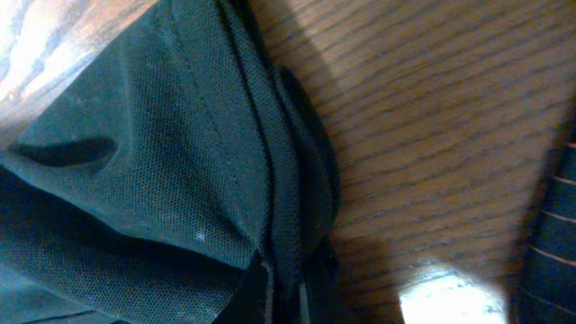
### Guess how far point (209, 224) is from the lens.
9.7 cm, roughly.

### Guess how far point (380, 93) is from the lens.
8.2 cm, roughly.

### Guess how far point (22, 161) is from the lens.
13.2 cm, roughly.

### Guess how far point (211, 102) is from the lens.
9.4 cm, roughly.

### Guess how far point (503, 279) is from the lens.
7.8 cm, roughly.

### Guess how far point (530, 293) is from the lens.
7.2 cm, roughly.

